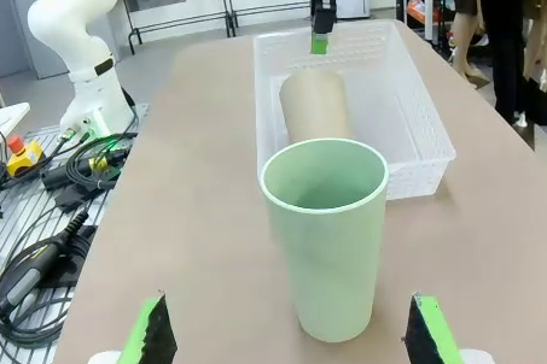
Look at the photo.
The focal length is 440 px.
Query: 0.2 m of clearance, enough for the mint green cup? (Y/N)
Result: Y
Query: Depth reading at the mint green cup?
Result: The depth is 0.338 m.
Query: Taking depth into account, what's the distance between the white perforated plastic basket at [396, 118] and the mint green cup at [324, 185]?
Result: Around 0.330 m, point to point.
